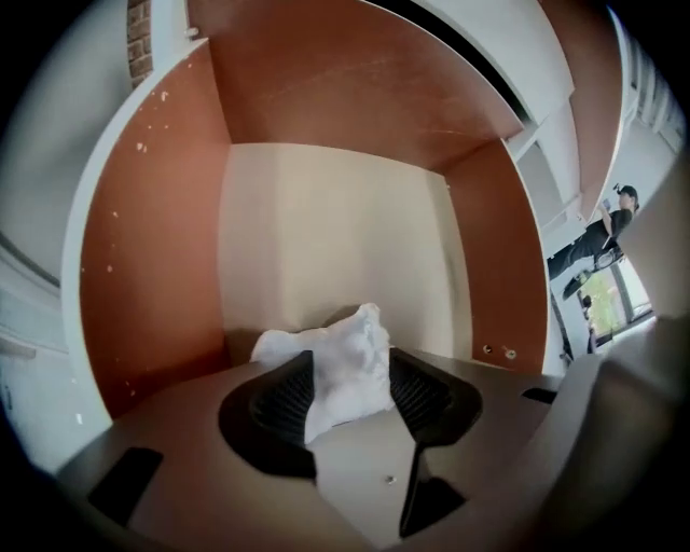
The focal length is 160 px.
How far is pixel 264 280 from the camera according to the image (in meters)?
0.125

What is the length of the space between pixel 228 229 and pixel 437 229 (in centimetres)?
21.7

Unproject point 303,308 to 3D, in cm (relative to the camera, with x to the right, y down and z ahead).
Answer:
(-3.7, 2.9, 13.1)

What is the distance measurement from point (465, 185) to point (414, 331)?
0.193 meters

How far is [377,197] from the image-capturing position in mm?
159

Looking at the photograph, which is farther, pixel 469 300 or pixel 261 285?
pixel 469 300

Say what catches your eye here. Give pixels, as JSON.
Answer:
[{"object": "open wooden drawer", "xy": [152, 281]}]

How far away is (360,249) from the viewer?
149mm

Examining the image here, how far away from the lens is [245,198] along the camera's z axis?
126 millimetres

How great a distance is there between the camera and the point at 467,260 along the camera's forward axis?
0.182m

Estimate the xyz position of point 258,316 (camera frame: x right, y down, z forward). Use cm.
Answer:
(-7.3, 3.5, 12.1)

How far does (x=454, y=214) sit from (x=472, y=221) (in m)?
0.028

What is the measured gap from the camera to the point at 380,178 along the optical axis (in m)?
0.162

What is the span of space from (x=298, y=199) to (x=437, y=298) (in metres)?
0.175

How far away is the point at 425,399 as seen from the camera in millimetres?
62

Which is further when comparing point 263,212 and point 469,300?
point 469,300

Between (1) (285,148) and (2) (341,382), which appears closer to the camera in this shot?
(2) (341,382)

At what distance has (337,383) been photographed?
0.096 metres
